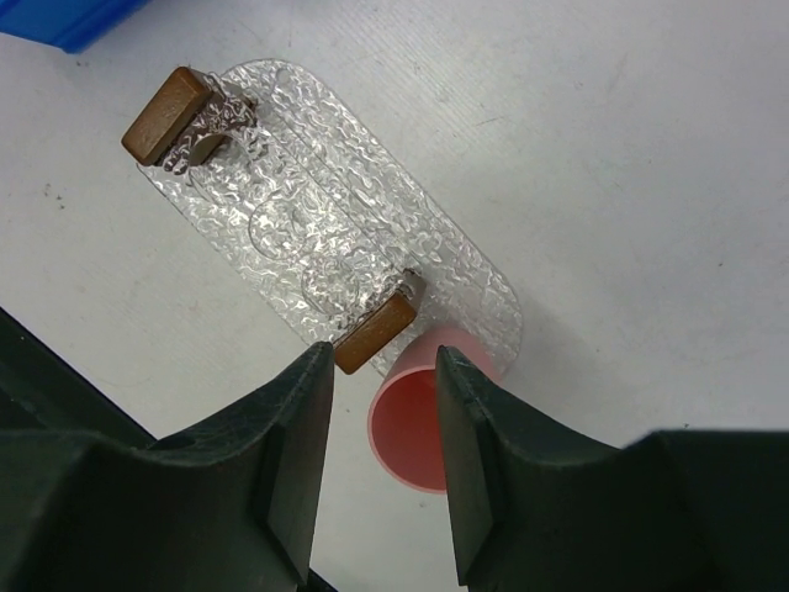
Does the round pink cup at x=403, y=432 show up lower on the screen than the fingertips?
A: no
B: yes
B
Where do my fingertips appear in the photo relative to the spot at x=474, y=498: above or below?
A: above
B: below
A
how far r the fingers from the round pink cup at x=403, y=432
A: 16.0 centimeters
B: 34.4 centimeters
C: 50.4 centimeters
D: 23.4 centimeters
A
